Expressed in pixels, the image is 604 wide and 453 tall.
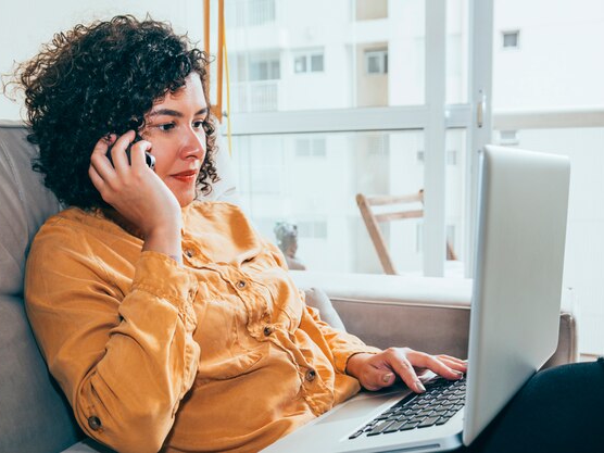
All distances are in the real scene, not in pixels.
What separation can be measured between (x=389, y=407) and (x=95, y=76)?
731 mm

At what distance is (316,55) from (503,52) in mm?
748

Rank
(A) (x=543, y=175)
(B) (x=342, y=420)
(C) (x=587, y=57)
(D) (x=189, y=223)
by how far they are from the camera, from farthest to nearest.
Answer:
(C) (x=587, y=57) > (D) (x=189, y=223) > (B) (x=342, y=420) > (A) (x=543, y=175)

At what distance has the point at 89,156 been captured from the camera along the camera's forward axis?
1.14 m

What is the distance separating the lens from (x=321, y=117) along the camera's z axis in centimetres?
279

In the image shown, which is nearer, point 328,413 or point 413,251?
point 328,413

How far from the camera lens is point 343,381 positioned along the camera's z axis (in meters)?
1.21

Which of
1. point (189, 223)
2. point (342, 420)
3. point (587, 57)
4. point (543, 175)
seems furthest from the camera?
point (587, 57)

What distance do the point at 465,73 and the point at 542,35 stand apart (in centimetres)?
34

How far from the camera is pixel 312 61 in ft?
9.21

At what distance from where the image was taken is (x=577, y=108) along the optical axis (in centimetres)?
268

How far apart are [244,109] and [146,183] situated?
1972 mm

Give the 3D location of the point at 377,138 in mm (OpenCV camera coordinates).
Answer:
(311, -363, 2768)

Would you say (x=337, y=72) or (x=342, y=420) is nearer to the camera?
(x=342, y=420)

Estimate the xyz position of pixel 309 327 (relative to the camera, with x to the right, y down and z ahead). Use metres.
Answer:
(0.01, 0.19, 1.29)

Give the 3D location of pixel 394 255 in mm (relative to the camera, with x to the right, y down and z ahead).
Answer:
(396, 125, 2868)

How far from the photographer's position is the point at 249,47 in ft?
9.53

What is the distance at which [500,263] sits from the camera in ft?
2.25

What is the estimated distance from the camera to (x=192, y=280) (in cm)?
100

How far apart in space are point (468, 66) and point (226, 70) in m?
0.95

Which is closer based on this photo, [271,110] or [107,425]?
[107,425]

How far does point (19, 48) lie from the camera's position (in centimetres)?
197

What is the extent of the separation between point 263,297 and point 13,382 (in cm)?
41
